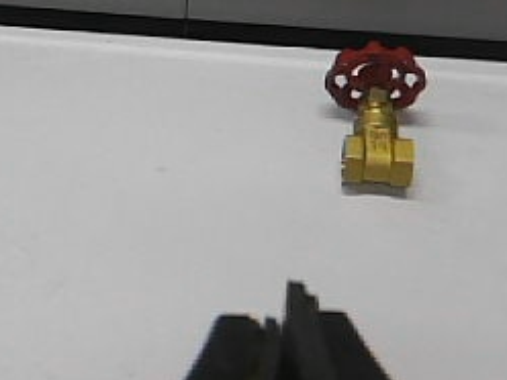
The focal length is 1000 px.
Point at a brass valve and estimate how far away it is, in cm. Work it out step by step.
Pixel: (373, 80)
Edge pixels: (366, 182), (378, 44)
Apparent span = √((378 - 366)² + (182 - 44)²) = 139 px
Actual span ≈ 7.3 cm
Depth = focal length × actual span / apparent span = 1000 × 7.3 / 139 = 52.5 cm
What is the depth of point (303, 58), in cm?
58.0
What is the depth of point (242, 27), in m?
0.592
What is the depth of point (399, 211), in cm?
48.6
